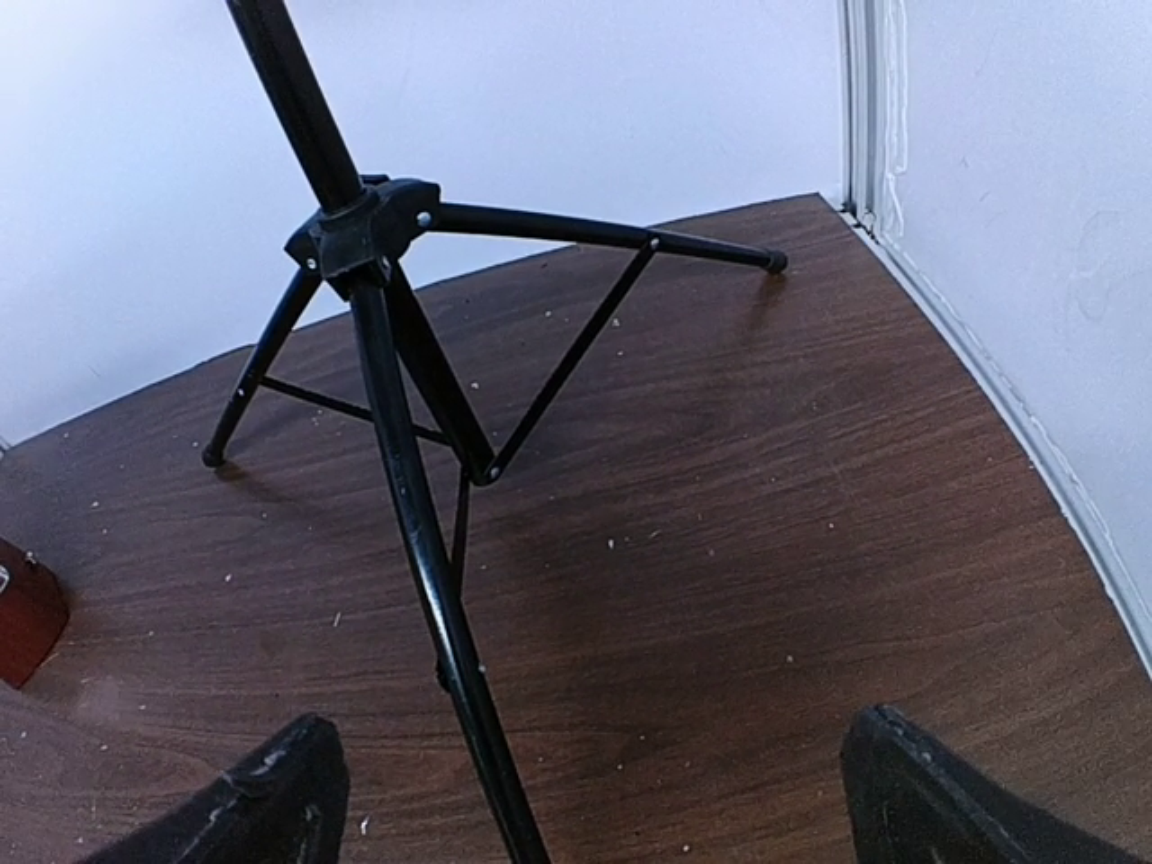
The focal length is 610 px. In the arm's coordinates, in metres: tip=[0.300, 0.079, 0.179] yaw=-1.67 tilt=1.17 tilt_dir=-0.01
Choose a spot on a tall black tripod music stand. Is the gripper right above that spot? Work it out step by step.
Tall black tripod music stand: at (353, 242)
Where the gripper would land: (683, 835)
Offset right in the image ≈ -0.082 m
Offset up in the image ≈ 0.169 m
Image right, in the arm's axes = (cos(yaw), sin(yaw)) = (cos(-1.67), sin(-1.67)) = (-0.099, -0.995)
Image up, in the arm's axes = (-sin(yaw), cos(yaw)) = (0.995, -0.099)
Move = offset right · image right + offset up · image up = -0.082 · (-0.099, -0.995) + 0.169 · (0.995, -0.099) = (0.176, 0.065) m
Goal = tip + move = (0.300, 0.079) + (0.176, 0.065) = (0.476, 0.144) m
Distance to move = √(0.176² + 0.065²) = 0.188 m
Lined up (within 0.02 m)? 0.188 ≥ 0.02, so no
